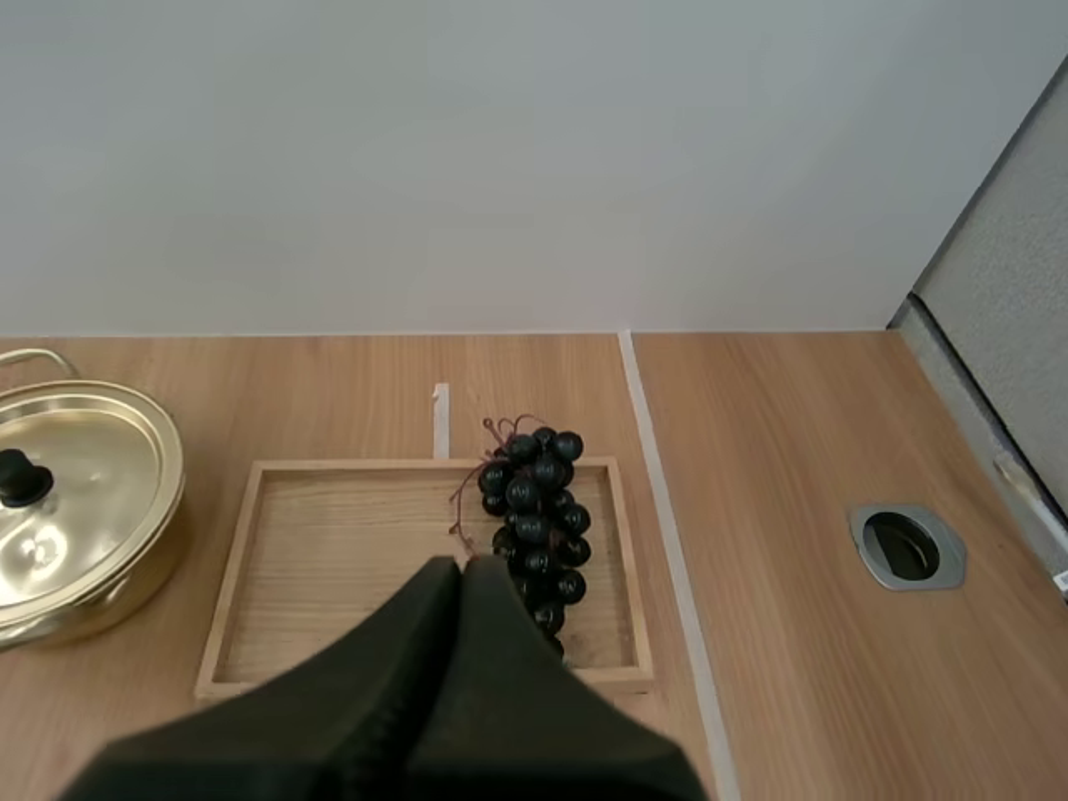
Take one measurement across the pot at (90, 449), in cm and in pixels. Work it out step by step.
Actual size ≈ 16.0 cm
Edge pixels: (92, 381), (92, 633)
Size in pixels = 633 - 381 = 252 px
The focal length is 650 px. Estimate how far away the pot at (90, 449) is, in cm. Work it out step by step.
Distance from the camera = focal length · actual size / size in pixels = 650 · 16.0 / 252 = 41.3 cm
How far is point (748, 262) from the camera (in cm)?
54.4
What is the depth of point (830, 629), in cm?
42.7
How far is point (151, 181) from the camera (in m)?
0.44
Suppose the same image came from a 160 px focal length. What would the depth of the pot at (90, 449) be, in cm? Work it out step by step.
Distance from the camera = focal length · actual size / size in pixels = 160 · 16.0 / 252 = 10.2 cm
